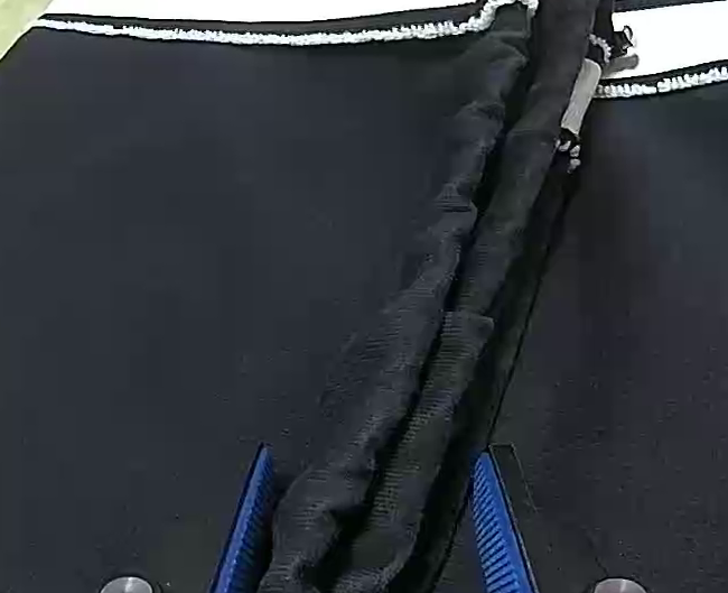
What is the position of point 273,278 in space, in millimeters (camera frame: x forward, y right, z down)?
(161, -21, -4)

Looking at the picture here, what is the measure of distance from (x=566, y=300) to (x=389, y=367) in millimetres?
42

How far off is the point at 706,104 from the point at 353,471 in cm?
12.1

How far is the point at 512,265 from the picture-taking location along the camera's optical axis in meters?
0.132

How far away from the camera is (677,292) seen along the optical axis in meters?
0.128

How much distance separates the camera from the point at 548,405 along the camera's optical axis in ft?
0.411

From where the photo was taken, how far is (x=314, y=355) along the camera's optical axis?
14.1 cm

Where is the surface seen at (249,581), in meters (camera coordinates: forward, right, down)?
(0.090, -0.016, 0.040)

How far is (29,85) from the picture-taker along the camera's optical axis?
252 mm

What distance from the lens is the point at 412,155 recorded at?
0.168m

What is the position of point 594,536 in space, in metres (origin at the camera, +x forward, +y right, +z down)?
(0.107, 0.039, 0.041)

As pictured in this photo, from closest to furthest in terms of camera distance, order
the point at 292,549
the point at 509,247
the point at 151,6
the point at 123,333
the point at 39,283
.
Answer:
the point at 292,549, the point at 509,247, the point at 123,333, the point at 39,283, the point at 151,6

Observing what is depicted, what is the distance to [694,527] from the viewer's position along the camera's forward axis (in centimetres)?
10.1

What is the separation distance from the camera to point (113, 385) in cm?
15.4

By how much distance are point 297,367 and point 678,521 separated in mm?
80

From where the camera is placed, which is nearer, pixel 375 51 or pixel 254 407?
pixel 254 407

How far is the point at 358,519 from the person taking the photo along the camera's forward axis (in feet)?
0.353

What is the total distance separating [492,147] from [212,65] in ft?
0.393

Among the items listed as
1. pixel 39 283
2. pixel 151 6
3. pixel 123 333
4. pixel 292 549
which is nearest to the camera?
pixel 292 549

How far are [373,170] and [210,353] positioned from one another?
60 millimetres

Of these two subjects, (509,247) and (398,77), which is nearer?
(509,247)

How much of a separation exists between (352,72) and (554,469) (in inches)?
4.96

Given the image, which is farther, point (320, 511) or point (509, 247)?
point (509, 247)
